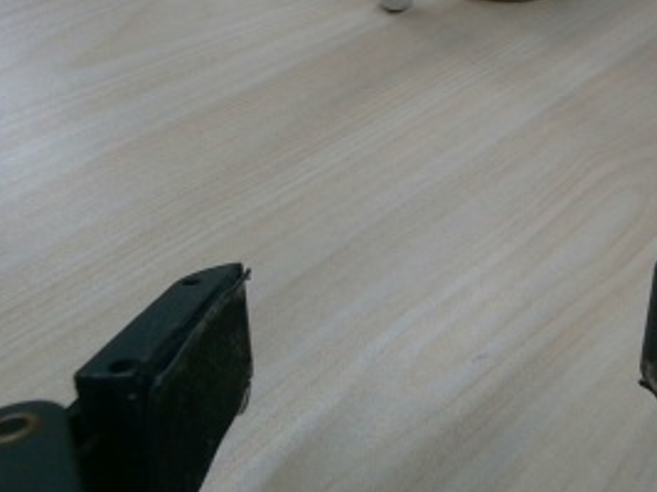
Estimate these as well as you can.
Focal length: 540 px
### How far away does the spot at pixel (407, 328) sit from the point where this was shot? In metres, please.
0.142

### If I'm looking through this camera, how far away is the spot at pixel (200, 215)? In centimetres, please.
16.9

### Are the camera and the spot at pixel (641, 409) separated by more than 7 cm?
yep

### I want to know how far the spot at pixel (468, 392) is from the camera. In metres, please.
0.130

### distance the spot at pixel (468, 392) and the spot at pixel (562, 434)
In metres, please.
0.024

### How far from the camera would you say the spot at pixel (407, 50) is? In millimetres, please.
219

